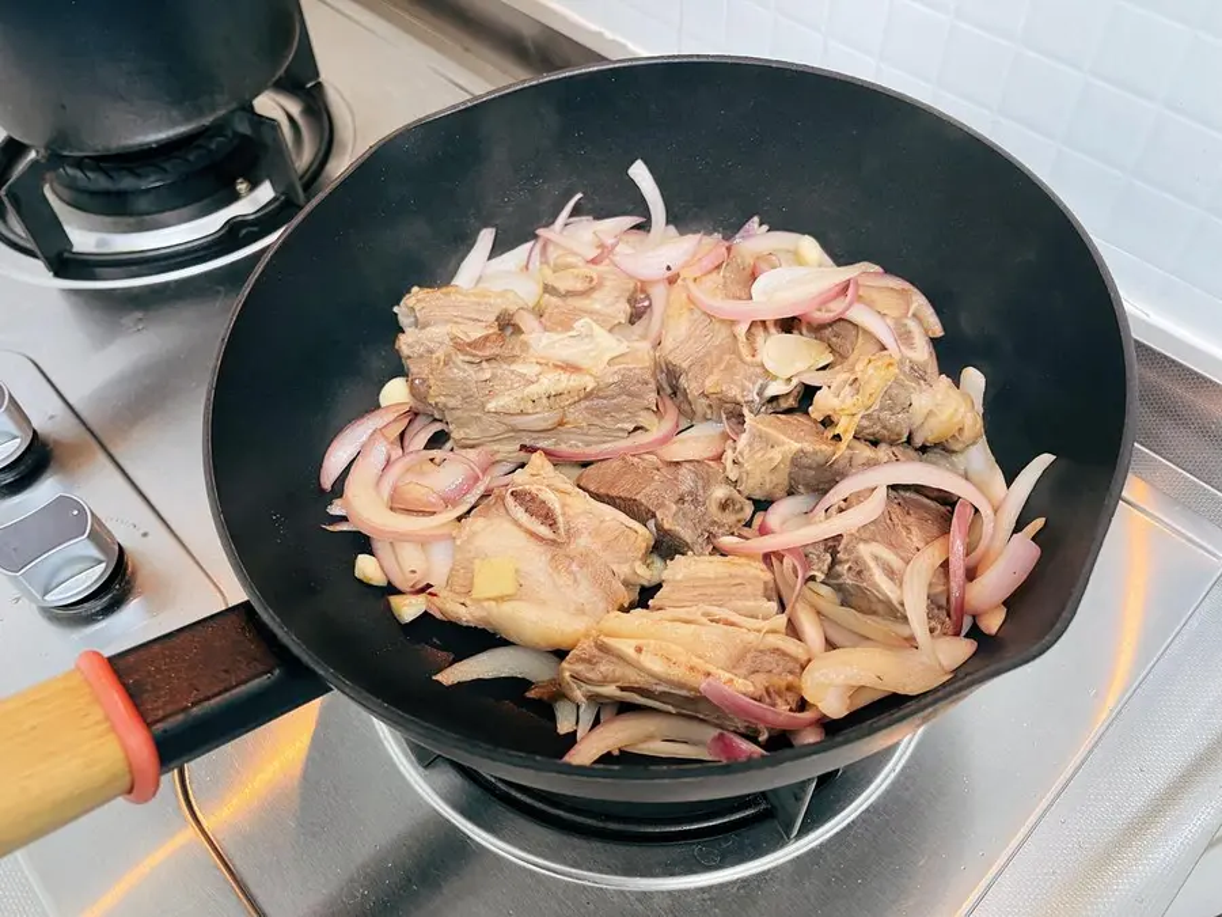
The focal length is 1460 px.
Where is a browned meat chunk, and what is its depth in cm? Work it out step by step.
Pixel: (527, 381)
Opposite edges: (405, 362), (655, 400)
Apparent size = √((655 − 405)² + (400 − 362)²) = 253 px
Actual size ≈ 9.3 cm
Distance from the camera = focal length × actual size / apparent size = 1460 × 9.3 / 253 = 53.7 cm
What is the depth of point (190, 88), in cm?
55.0
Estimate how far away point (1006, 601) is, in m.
0.469
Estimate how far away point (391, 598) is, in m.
0.494
